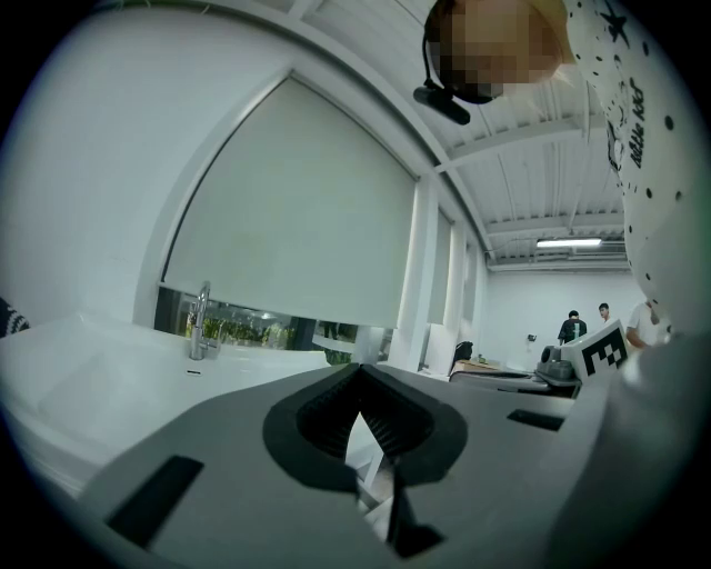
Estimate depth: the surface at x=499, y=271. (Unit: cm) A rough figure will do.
Around 312 centimeters.
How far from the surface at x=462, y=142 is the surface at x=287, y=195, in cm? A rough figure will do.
roughly 184 centimeters
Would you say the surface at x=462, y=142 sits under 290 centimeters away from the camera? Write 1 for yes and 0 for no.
1
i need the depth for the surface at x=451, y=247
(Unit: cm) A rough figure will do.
Maybe 215 centimeters.
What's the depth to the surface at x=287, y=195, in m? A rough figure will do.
Depth: 0.78 meters.
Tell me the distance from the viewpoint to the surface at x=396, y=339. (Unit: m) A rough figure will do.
Maybe 1.36 meters.
